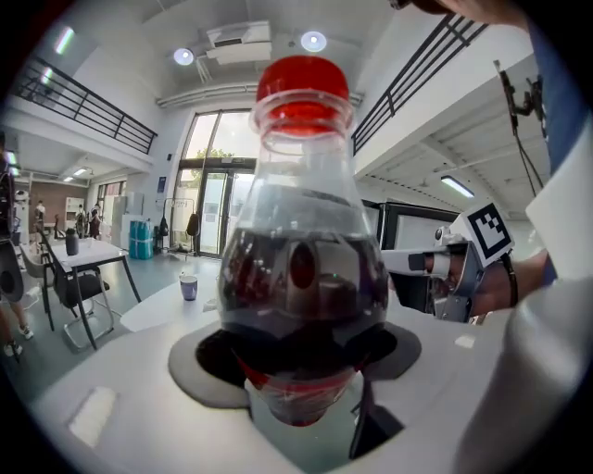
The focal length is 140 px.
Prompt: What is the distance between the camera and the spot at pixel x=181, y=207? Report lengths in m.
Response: 3.146 metres.

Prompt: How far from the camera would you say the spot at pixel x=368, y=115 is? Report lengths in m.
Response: 2.201 metres.

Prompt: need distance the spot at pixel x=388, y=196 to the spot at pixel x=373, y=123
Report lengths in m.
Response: 1.834 metres.

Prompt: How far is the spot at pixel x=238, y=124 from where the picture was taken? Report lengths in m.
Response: 3.071 metres.

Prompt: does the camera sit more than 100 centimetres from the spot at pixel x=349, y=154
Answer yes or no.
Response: Yes.

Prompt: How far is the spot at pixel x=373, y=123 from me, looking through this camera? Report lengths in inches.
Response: 79.9 inches.

